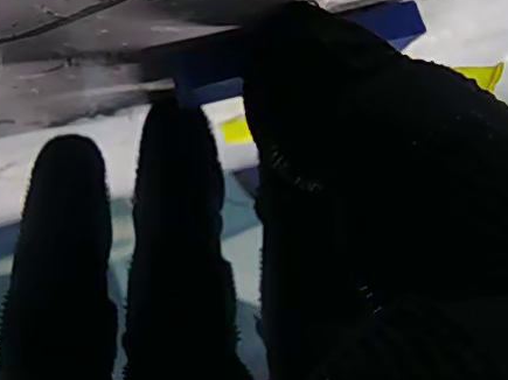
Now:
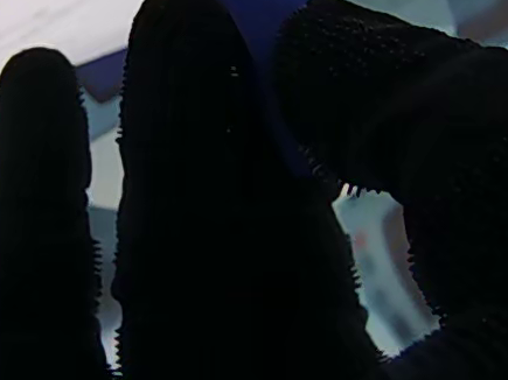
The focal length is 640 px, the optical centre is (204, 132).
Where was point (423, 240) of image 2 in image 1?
on the gripper
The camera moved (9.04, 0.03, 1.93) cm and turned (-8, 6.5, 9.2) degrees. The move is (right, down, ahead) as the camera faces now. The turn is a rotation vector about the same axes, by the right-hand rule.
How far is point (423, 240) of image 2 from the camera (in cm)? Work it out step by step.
Same point in image 1: it moves with the camera, so can't triangulate
Estimated depth ≈ 7.0 cm
